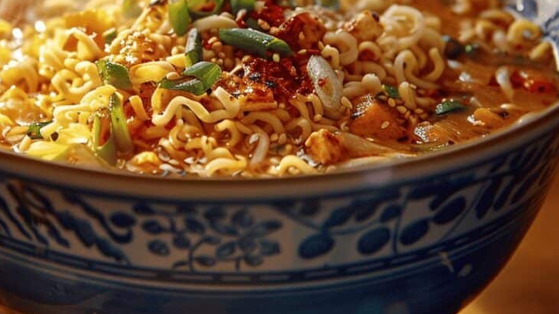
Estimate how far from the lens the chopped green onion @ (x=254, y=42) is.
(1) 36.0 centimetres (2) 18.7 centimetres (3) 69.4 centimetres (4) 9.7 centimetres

1

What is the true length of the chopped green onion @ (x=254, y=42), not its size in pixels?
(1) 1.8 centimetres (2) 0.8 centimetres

1

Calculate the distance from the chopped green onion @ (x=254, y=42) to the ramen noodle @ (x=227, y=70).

0.9 centimetres.

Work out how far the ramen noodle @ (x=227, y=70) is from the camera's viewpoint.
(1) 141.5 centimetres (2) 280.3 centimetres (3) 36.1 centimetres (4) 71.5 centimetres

3

